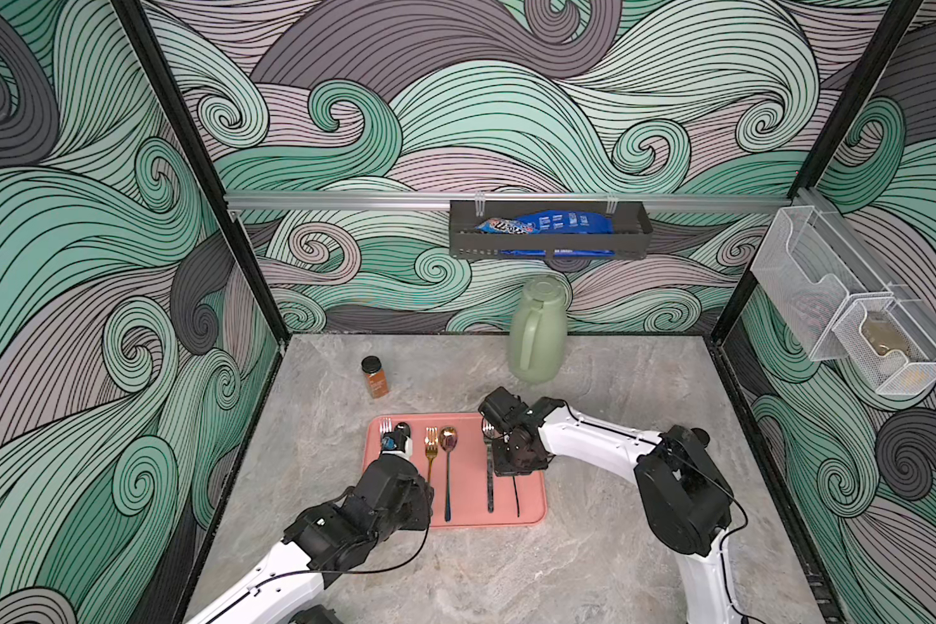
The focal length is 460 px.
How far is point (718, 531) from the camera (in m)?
0.570
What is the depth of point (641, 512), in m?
0.918
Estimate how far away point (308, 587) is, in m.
0.503
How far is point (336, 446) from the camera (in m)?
1.018
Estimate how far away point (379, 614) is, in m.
0.798
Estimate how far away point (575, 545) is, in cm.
87.5
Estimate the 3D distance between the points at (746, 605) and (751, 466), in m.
0.296
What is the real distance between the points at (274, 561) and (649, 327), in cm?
108.8
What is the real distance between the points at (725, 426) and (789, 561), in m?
0.303
